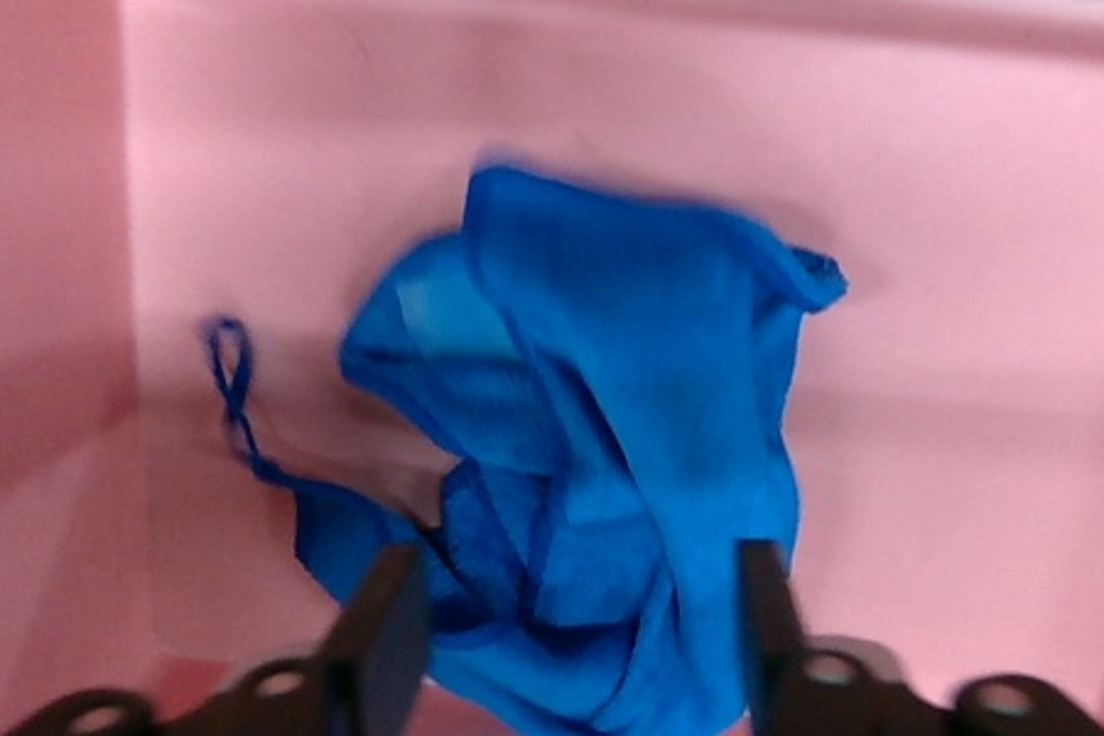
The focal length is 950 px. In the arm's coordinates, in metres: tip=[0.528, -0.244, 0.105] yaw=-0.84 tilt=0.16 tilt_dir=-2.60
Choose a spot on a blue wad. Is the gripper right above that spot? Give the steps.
Blue wad: pixel (587, 460)
Spot straight below the gripper: (601, 414)
Offset right in the picture ≈ -0.004 m
Offset up in the picture ≈ -0.018 m
Picture right, in the arm's axes = (cos(yaw), sin(yaw)) = (cos(-0.84), sin(-0.84)) = (0.667, -0.745)
Picture up, in the arm's axes = (-sin(yaw), cos(yaw)) = (0.745, 0.667)
Move = offset right × picture right + offset up × picture up = -0.004 × (0.667, -0.745) + (-0.018) × (0.745, 0.667) = (-0.016, -0.009) m
Target = tip + move = (0.528, -0.244) + (-0.016, -0.009) = (0.512, -0.253) m
Distance to move = √((-0.016)² + (-0.009)²) = 0.018 m
Lined up (within 0.02 m)? 0.018 < 0.02, so yes
